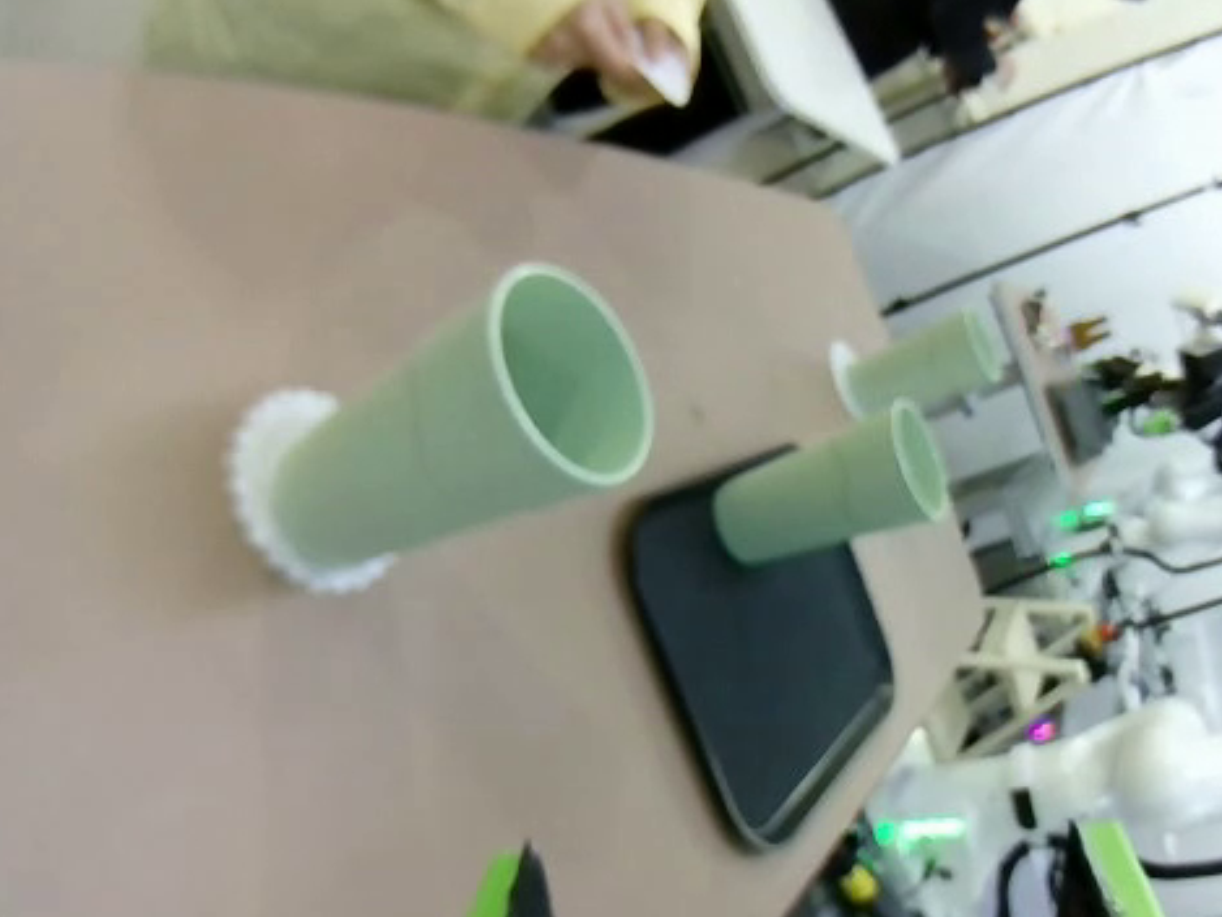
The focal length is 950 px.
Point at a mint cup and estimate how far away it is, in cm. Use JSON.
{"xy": [498, 410], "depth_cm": 31.0}
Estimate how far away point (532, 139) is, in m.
0.660
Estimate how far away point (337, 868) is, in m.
0.366
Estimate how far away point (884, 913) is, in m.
0.995
